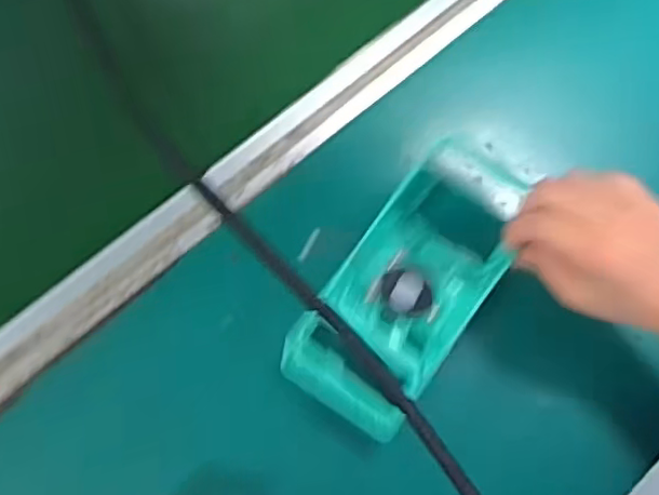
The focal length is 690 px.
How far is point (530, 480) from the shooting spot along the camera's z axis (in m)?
0.443

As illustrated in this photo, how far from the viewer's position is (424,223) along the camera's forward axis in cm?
45.7

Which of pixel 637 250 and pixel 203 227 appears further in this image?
pixel 203 227

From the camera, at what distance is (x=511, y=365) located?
0.454m

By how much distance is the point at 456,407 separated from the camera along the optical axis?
0.445 metres

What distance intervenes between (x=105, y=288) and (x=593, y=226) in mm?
306

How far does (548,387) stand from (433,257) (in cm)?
11.5

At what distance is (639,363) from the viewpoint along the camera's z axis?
1.469 feet

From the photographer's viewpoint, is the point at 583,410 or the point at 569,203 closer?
the point at 569,203

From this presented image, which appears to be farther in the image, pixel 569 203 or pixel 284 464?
pixel 284 464

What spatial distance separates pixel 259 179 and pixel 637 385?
286 mm

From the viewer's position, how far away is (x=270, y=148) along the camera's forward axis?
19.22 inches

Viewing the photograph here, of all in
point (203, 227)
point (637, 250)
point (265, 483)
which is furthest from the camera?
point (203, 227)

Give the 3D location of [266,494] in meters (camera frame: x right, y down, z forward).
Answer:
(-0.038, 0.150, 0.418)

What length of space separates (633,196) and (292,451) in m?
0.249

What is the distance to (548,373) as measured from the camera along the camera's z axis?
454 mm

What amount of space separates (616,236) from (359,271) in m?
0.148

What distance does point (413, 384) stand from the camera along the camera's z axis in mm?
406

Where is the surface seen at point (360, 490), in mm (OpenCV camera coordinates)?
(20, 155, 440)

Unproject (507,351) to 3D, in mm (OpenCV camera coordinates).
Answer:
(117, 69, 454)

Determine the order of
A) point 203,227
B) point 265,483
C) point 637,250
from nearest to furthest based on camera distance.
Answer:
point 637,250
point 265,483
point 203,227

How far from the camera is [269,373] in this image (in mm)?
435

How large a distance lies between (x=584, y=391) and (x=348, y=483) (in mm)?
166
